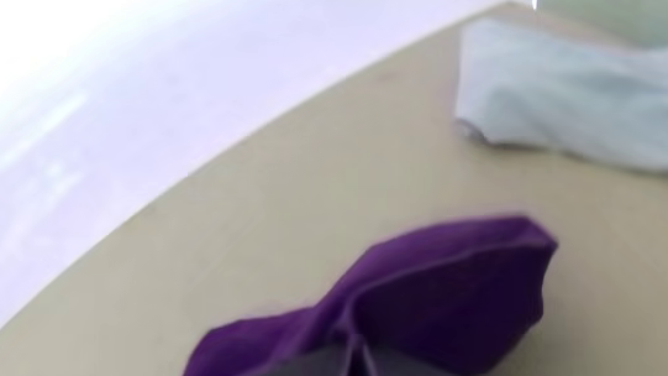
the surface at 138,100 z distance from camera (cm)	47.4
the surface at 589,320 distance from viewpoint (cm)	23.8
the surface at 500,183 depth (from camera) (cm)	33.9
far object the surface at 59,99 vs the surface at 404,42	surface at 404,42
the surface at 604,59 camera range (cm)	35.5
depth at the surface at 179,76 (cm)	49.4
